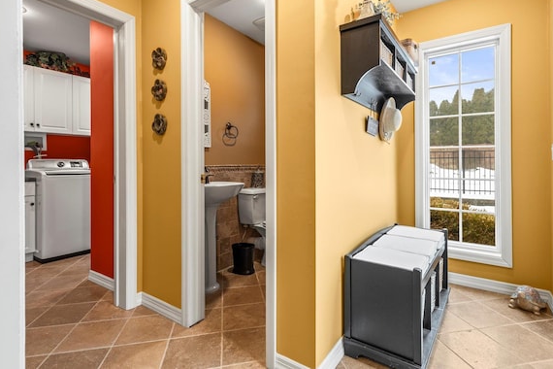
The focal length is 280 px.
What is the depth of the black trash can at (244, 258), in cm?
296.5
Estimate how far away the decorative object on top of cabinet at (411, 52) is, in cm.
232.0
